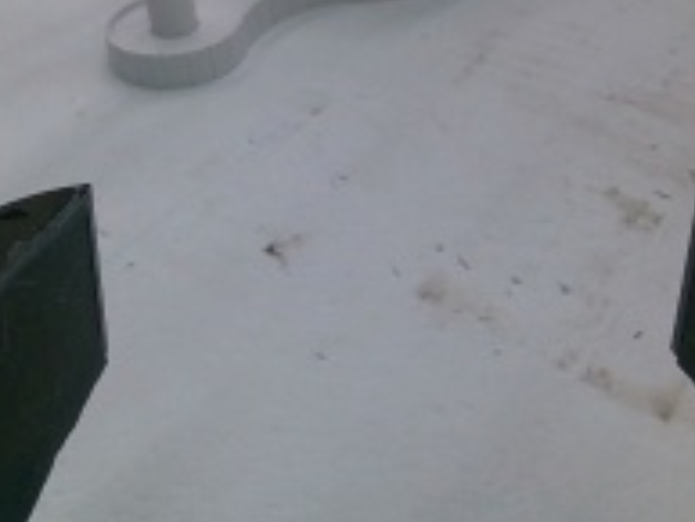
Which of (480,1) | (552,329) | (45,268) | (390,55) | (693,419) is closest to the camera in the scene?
(45,268)

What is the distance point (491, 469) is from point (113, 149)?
179mm

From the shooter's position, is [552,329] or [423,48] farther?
[423,48]

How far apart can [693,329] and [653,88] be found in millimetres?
218

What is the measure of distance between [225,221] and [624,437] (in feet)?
0.45

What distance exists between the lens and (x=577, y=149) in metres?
0.28

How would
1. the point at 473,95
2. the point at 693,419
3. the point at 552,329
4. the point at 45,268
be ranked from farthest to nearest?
1. the point at 473,95
2. the point at 552,329
3. the point at 693,419
4. the point at 45,268

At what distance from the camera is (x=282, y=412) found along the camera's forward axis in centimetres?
20.5

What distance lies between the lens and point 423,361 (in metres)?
0.21

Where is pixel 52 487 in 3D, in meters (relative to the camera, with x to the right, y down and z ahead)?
(-0.072, 0.055, 0.191)

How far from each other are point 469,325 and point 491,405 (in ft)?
0.09

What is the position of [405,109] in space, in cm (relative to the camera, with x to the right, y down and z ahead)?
(2.2, -5.8, 29.8)

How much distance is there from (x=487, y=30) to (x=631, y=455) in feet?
0.68

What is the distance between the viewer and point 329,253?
0.25 meters

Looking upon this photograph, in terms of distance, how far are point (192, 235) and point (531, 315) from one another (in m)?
0.11

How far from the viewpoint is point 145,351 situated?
0.22 m

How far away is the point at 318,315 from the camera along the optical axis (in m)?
0.23

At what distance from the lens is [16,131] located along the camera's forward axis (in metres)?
0.29

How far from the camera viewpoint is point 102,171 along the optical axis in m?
0.28

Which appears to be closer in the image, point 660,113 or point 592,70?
point 660,113

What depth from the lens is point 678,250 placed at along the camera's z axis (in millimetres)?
243

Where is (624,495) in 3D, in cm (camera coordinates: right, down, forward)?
(6.5, 5.5, 18.8)

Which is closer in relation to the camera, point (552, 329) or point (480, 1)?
point (552, 329)
